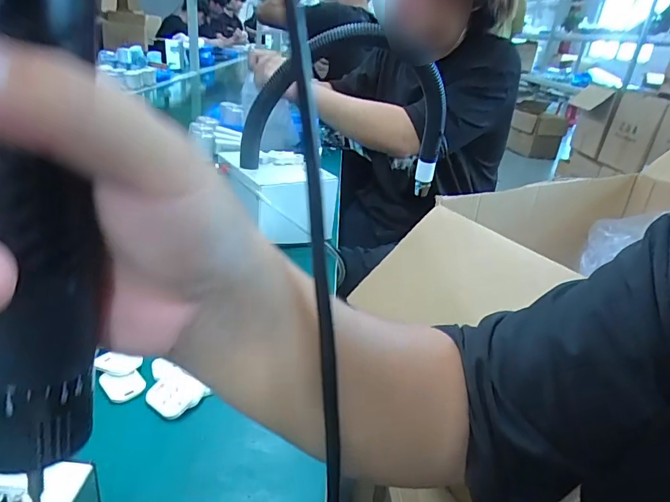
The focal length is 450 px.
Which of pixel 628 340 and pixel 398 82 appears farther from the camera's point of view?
pixel 398 82

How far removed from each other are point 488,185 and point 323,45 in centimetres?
66.1

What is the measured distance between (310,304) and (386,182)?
892 millimetres

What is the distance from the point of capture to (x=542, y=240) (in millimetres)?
735

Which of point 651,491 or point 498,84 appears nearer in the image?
point 651,491

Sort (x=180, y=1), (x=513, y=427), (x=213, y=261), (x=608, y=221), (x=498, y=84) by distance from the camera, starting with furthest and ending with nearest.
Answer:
(x=180, y=1), (x=498, y=84), (x=608, y=221), (x=513, y=427), (x=213, y=261)

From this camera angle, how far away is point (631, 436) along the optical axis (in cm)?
21.7

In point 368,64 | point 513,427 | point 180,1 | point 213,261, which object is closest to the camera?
point 213,261

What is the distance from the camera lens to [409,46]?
90.4 centimetres

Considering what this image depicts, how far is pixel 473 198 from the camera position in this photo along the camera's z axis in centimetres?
62.6

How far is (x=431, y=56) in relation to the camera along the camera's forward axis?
1.00m

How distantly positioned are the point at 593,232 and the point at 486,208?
0.25 m

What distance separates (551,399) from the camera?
24.1cm

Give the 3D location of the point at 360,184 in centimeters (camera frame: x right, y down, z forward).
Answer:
(7.2, -18.6, 125.2)

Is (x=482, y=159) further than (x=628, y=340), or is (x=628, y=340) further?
(x=482, y=159)

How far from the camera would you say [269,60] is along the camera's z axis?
33.06 inches

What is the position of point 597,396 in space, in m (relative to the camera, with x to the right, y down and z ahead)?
(0.133, 0.074, 0.228)

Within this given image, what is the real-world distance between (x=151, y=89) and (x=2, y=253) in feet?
6.38

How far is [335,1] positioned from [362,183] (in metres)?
0.74

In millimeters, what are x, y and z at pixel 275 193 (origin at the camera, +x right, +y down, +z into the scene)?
(-78, -76, 588)

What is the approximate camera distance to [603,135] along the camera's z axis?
91.10 inches

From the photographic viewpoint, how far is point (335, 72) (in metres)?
1.05
